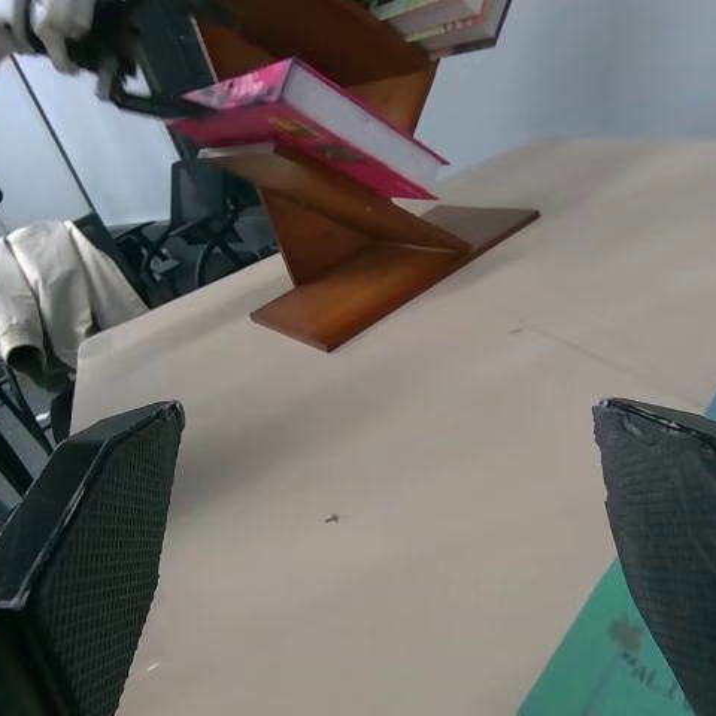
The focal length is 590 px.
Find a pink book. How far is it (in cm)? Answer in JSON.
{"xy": [285, 103], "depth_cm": 39.1}
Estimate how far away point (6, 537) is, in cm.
6.2
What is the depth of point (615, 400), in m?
0.095
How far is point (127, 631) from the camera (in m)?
0.074
